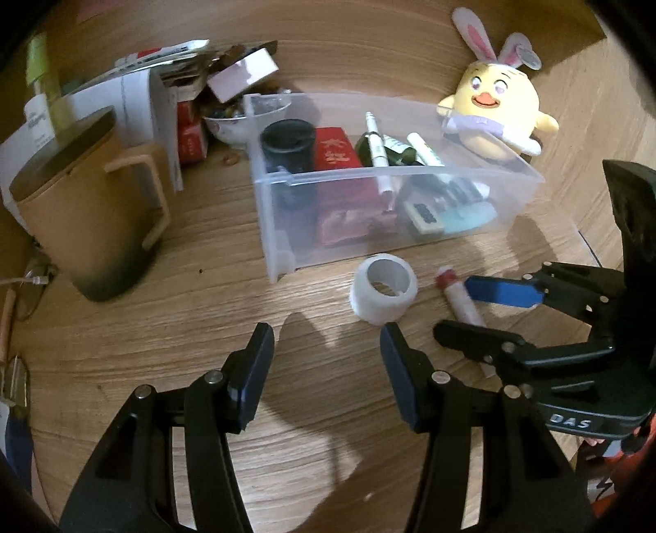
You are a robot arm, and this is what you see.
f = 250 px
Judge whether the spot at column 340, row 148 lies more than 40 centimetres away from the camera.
no
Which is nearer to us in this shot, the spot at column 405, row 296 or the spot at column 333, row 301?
the spot at column 405, row 296
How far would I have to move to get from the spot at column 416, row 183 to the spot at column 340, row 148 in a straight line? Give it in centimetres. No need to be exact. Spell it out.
ten centimetres
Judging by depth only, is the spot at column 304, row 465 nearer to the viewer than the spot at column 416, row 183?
yes
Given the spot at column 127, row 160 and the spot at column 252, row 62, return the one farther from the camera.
the spot at column 252, row 62
